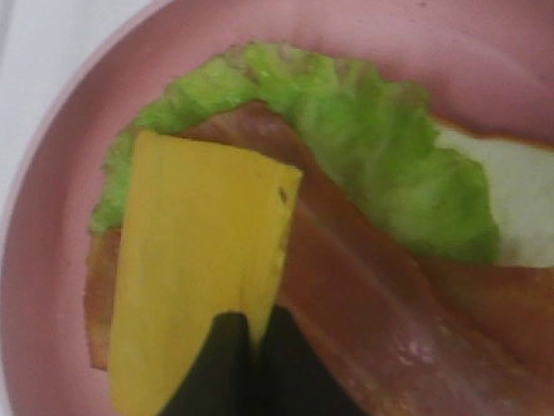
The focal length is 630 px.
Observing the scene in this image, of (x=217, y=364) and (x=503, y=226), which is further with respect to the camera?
(x=503, y=226)

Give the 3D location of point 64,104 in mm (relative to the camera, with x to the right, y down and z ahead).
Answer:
(-63, -31, 185)

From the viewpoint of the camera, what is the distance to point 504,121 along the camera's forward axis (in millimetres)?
187

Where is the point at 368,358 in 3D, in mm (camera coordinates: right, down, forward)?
(24, 39, 167)

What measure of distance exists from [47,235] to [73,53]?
6.6 centimetres

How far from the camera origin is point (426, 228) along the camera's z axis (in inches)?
6.79

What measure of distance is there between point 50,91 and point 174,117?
64mm

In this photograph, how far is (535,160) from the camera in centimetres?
17.3

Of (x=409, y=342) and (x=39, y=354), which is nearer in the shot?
(x=409, y=342)

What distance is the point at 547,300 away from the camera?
0.162m

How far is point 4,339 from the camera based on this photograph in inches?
7.52

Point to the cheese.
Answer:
[184, 255]

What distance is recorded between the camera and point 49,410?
0.201m

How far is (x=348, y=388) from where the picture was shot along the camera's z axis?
0.168 m

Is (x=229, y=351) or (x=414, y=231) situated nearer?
(x=229, y=351)

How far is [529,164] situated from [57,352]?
154 millimetres

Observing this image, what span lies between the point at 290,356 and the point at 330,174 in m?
0.087

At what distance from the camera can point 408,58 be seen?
19.2 cm
